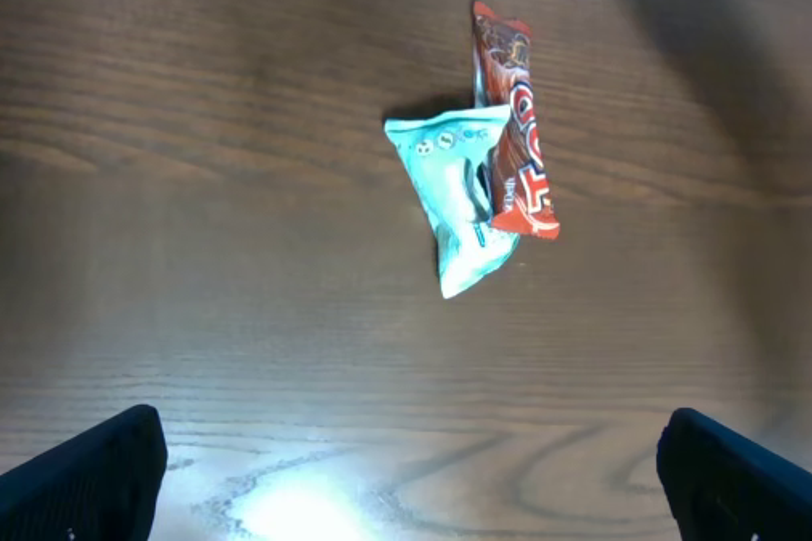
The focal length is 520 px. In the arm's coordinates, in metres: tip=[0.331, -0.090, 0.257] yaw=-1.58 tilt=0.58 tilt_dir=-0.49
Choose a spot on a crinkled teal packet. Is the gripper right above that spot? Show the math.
Crinkled teal packet: at (451, 196)
Spot straight below the gripper: (290, 321)
Gap right in the image: about 0.098 m
Gap up in the image: about 0.083 m
Image right, in the arm's axes = (cos(yaw), sin(yaw)) = (cos(-1.58), sin(-1.58)) = (-0.009, -1.000)
Image up, in the arm's axes = (-sin(yaw), cos(yaw)) = (1.000, -0.009)
Move = gap right * image right + gap up * image up = 0.098 * (-0.009, -1.000) + 0.083 * (1.000, -0.009) = (0.082, -0.099) m
Goal = tip + move = (0.331, -0.090) + (0.082, -0.099) = (0.413, -0.189) m
Distance to move = sqrt(0.082^2 + (-0.099)^2) = 0.129 m
Lined up (within 0.02 m)? 0.129 >= 0.02, so no
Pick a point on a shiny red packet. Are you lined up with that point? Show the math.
Shiny red packet: at (522, 140)
Spot straight below the gripper: (290, 321)
Gap right in the image: about 0.148 m
Gap up in the image: about 0.124 m
Image right, in the arm's axes = (cos(yaw), sin(yaw)) = (cos(-1.58), sin(-1.58)) = (-0.009, -1.000)
Image up, in the arm's axes = (-sin(yaw), cos(yaw)) = (1.000, -0.009)
Move = gap right * image right + gap up * image up = 0.148 * (-0.009, -1.000) + 0.124 * (1.000, -0.009) = (0.123, -0.149) m
Goal = tip + move = (0.331, -0.090) + (0.123, -0.149) = (0.454, -0.239) m
Distance to move = sqrt(0.123^2 + (-0.149)^2) = 0.193 m
Lined up (within 0.02 m)? 0.193 >= 0.02, so no
